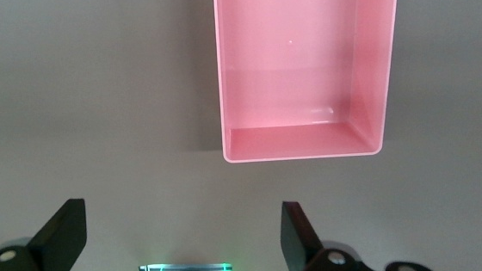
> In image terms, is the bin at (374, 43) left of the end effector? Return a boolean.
false
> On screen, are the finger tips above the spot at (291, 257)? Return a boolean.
true
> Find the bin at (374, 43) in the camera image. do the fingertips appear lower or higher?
lower
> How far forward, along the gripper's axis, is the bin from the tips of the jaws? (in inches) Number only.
13.3
